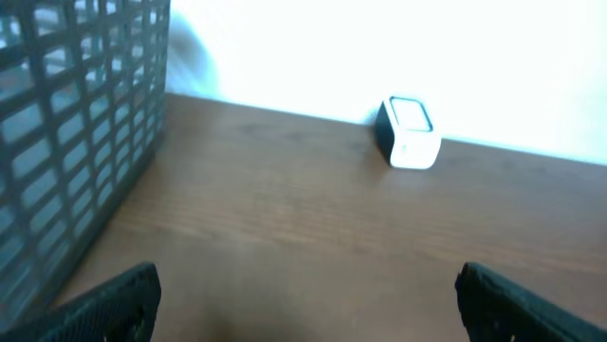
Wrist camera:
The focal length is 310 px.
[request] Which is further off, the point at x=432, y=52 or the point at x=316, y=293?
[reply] the point at x=432, y=52
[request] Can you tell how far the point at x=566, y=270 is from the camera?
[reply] 415 mm
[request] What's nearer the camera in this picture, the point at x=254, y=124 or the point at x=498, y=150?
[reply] the point at x=254, y=124
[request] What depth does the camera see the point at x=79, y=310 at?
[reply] 64 mm
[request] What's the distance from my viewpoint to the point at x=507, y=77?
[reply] 619 mm
